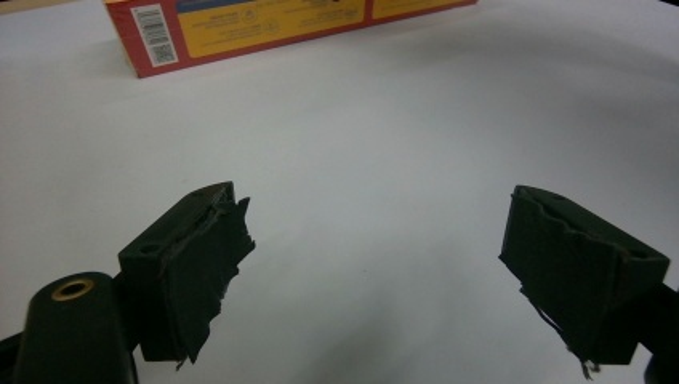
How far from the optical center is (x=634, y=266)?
0.063m

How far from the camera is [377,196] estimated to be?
19.3 cm

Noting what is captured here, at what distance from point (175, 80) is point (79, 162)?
0.304 ft

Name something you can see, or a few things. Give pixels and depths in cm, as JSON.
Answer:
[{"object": "box", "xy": [279, 24], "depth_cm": 28.7}]

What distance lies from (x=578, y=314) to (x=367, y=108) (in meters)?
0.195

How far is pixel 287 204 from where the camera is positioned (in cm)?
18.7

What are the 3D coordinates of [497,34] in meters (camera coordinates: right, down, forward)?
(0.150, -0.151, 0.329)

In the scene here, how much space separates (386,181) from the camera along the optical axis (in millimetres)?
200

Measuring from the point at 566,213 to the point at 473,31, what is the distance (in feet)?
1.013

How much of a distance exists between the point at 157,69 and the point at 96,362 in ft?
0.856

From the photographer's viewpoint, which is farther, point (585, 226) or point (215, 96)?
point (215, 96)

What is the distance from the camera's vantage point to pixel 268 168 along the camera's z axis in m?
0.204

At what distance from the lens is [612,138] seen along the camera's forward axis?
0.765 feet

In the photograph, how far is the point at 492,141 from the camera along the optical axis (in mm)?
226

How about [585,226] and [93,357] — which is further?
[585,226]

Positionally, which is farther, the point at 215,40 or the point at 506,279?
the point at 215,40

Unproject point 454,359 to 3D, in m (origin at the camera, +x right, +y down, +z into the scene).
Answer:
(0.046, 0.067, 0.139)

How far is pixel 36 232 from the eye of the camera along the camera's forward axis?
17.0cm
